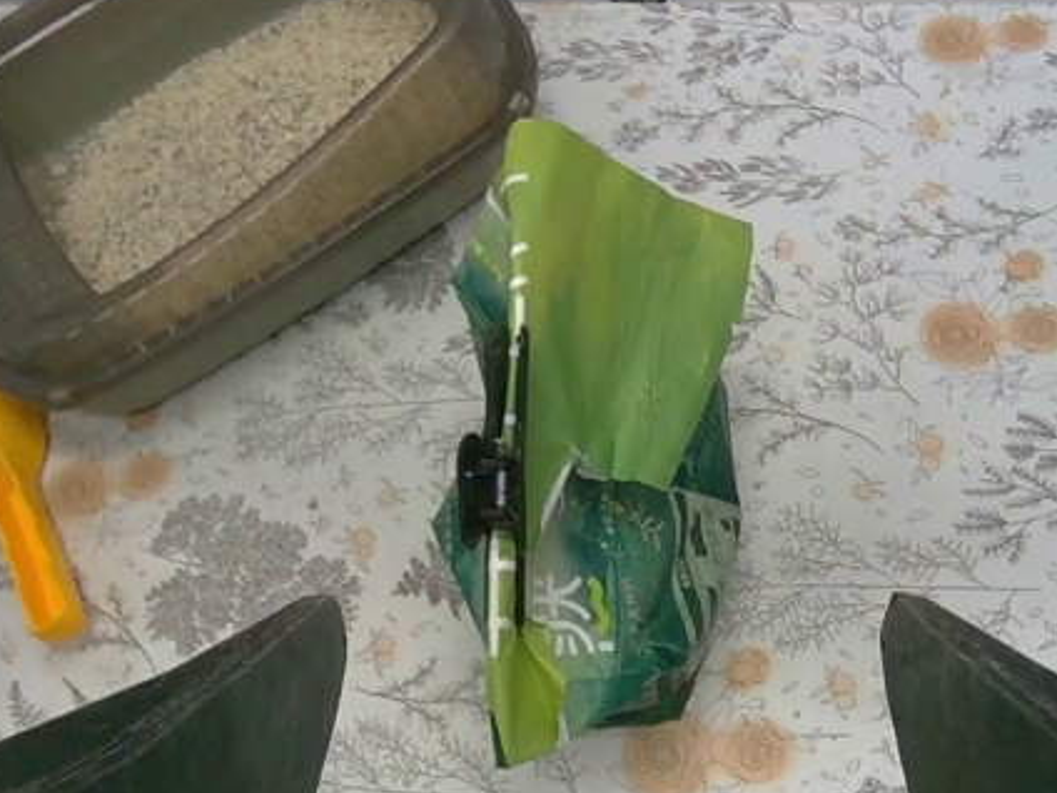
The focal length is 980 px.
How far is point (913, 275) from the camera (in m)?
0.533
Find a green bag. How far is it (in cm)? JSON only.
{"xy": [597, 455], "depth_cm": 36.9}
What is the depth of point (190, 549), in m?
0.532
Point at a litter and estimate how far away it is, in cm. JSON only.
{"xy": [235, 98], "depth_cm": 62.5}
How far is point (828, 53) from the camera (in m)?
0.596
